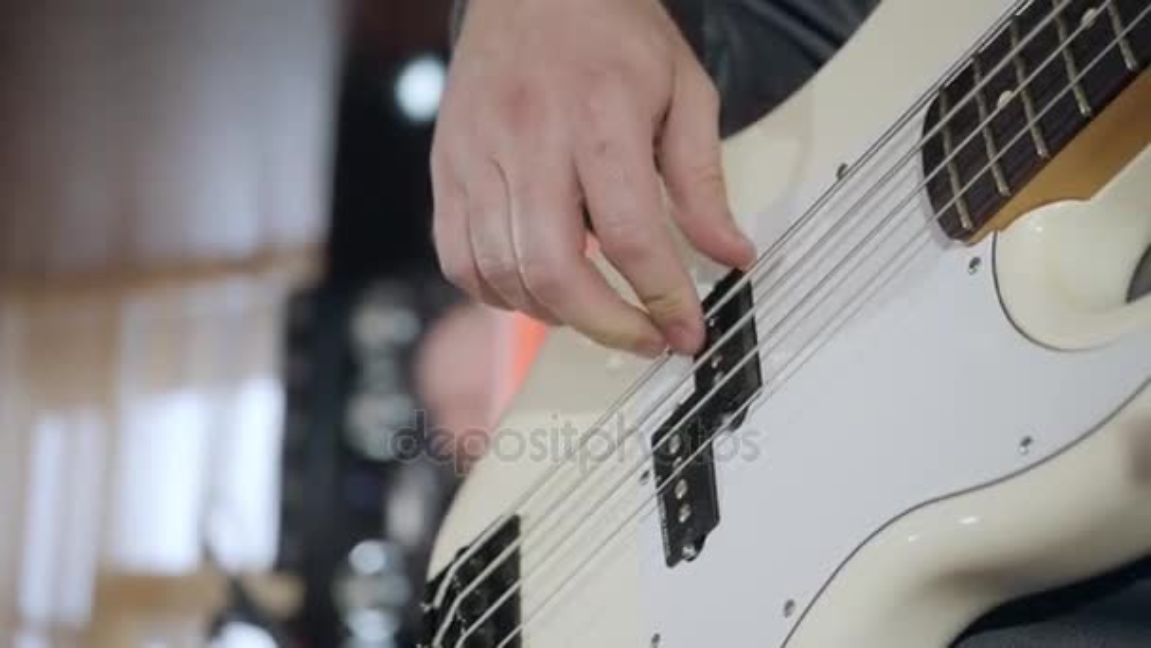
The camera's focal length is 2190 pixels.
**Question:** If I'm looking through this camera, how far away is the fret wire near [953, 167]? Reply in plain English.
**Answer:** 85.8 cm.

